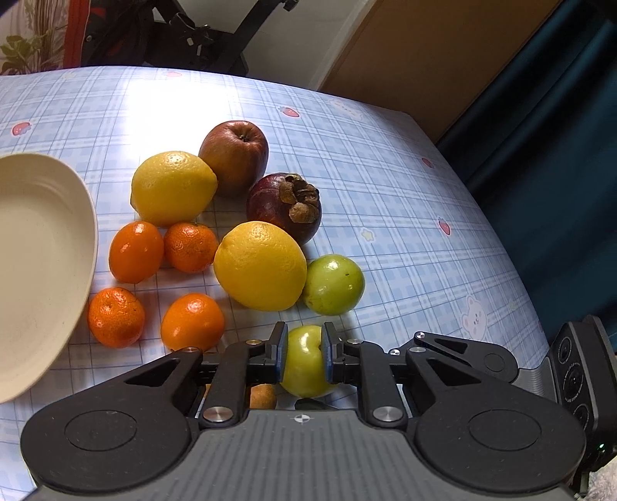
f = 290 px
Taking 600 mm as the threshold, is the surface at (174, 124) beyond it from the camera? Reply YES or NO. NO.
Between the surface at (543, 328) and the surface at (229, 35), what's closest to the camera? The surface at (543, 328).
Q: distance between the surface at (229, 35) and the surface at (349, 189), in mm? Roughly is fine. About 794 mm.
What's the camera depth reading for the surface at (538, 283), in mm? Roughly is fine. About 432 mm.
